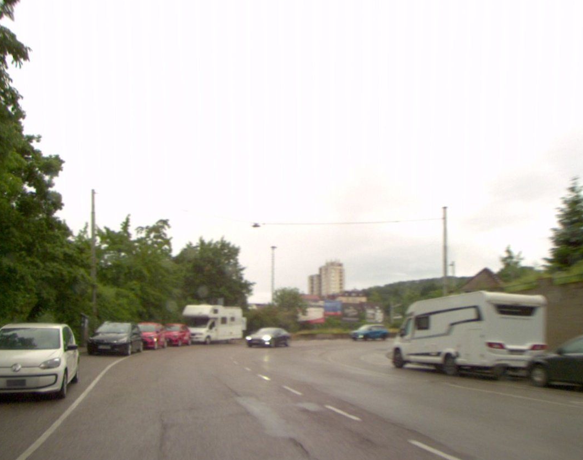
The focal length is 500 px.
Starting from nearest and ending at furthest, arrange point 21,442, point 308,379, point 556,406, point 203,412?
point 21,442, point 203,412, point 556,406, point 308,379

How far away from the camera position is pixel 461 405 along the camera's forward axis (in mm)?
9585

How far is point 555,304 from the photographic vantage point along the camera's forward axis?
61.3 ft

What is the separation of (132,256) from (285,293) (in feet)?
88.5

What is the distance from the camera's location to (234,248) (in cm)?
5063

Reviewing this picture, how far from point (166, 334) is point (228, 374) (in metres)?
14.6

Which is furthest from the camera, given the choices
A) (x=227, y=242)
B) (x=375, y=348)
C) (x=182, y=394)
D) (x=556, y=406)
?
(x=227, y=242)

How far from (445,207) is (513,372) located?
25259mm

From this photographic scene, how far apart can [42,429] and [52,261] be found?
2338 centimetres

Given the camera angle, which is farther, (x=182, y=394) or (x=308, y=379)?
(x=308, y=379)

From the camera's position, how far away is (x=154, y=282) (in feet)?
122

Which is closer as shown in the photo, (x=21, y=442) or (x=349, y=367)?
(x=21, y=442)

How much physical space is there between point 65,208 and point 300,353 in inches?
608

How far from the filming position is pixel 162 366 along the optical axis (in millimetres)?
17542

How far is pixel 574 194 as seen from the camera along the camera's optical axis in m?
25.4

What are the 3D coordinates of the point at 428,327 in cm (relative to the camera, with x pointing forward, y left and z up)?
(1798, -499, -359)

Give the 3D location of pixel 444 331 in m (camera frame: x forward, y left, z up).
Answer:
(16.79, -5.22, -3.51)

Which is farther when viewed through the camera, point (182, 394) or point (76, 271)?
point (76, 271)

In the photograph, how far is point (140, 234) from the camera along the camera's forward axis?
45728 millimetres

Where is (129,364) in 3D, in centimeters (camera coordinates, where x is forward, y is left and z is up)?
(1739, 583, -486)

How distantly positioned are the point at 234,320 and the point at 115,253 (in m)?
10.3

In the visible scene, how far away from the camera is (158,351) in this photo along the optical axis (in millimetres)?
26023

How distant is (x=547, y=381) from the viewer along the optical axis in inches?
491
